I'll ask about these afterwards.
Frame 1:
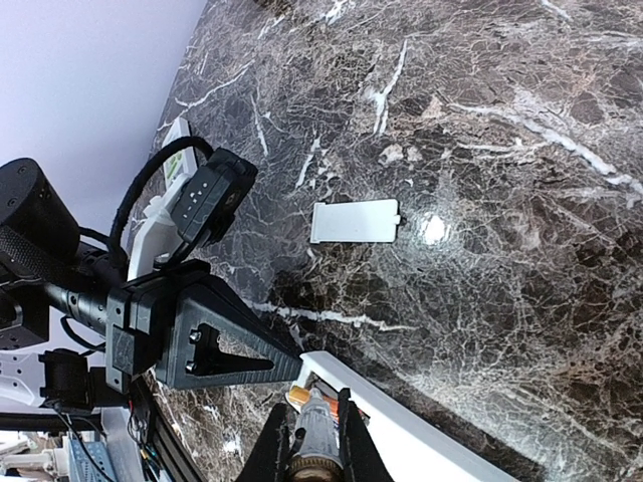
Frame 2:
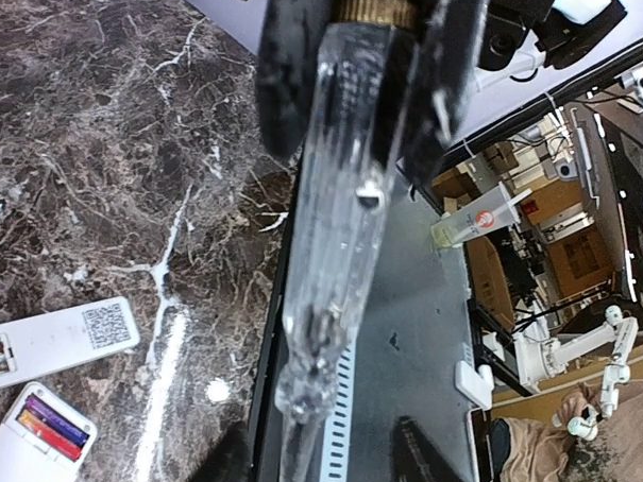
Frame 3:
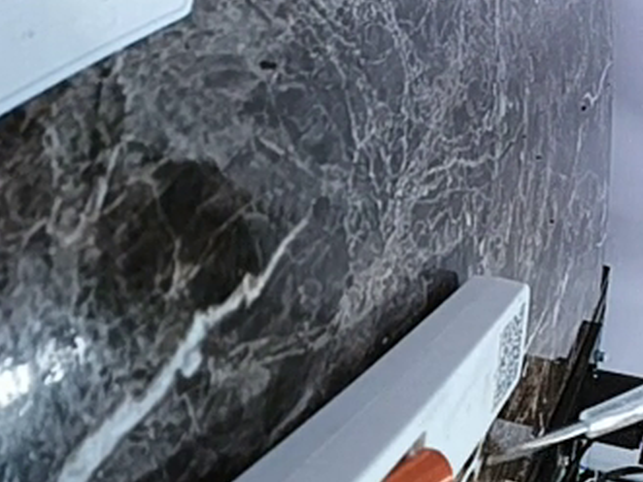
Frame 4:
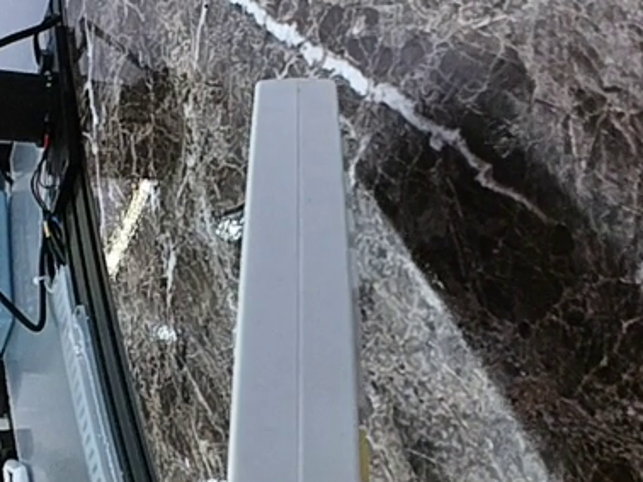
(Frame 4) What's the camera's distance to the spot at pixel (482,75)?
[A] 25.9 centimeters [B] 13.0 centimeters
[B]
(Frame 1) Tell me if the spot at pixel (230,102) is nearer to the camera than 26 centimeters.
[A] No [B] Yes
[A]
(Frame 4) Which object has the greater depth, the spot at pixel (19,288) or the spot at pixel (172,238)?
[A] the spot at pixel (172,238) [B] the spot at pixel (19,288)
[B]
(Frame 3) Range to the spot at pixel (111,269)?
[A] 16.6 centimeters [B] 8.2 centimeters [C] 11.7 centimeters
[B]
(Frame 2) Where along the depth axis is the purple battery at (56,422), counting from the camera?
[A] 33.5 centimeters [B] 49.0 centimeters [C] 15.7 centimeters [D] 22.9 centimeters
[C]
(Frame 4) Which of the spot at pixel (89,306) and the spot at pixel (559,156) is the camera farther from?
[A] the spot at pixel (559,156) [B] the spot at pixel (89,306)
[B]
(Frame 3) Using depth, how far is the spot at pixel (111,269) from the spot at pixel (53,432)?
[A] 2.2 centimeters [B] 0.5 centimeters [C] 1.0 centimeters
[A]
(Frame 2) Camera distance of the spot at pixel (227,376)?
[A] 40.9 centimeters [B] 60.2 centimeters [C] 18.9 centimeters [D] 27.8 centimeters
[D]
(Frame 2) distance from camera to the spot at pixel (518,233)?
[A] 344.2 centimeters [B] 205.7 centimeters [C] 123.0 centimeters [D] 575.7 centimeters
[A]
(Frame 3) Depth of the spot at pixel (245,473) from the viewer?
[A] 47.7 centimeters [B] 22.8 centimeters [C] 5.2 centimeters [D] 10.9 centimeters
[D]
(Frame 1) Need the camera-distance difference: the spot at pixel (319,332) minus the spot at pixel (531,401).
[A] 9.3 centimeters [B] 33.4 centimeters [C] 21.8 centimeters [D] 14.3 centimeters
[A]
